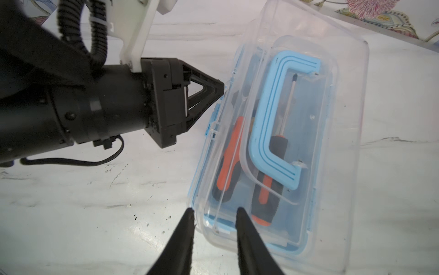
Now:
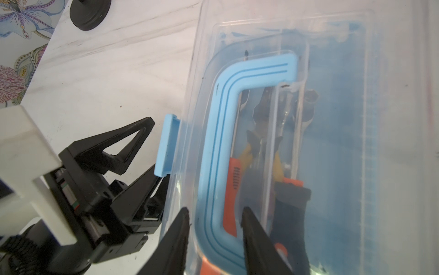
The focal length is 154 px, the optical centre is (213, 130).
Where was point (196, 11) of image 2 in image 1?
[213, 29]
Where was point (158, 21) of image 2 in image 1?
[178, 28]
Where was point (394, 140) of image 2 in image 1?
[337, 137]
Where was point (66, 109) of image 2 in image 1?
hidden
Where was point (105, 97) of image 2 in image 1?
hidden
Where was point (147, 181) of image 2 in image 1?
moved
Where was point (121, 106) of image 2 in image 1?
hidden
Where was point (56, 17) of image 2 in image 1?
out of view
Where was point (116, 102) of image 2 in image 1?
hidden
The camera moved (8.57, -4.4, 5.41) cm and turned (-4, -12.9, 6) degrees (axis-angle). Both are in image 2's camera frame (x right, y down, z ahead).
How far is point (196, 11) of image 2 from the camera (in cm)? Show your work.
Match in image 1: (213, 29)
Lens distortion: small, but non-square pixels can throw off triangulation
Estimated depth ≈ 28.5 cm
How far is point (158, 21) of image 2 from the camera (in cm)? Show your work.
Match in image 1: (178, 28)
Lens distortion: small, but non-square pixels can throw off triangulation
Estimated depth ≈ 30.8 cm
